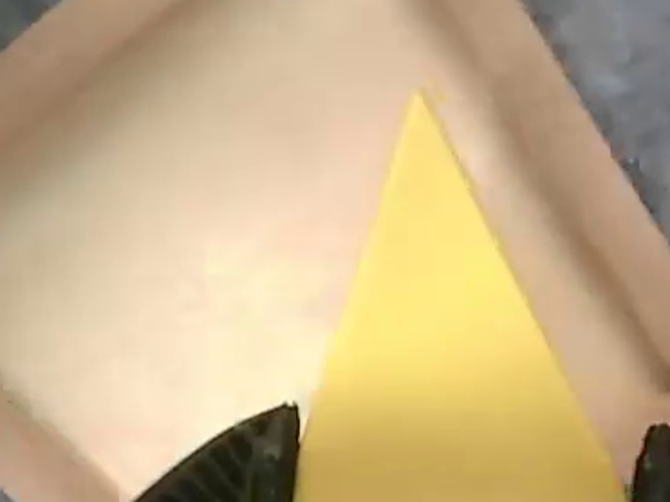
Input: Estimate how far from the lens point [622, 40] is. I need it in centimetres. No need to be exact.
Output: 14 cm
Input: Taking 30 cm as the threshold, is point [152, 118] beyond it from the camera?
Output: no
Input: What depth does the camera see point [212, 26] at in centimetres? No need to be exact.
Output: 13 cm
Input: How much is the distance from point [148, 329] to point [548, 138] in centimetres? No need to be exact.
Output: 8 cm
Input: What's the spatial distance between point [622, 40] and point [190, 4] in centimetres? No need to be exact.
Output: 7 cm
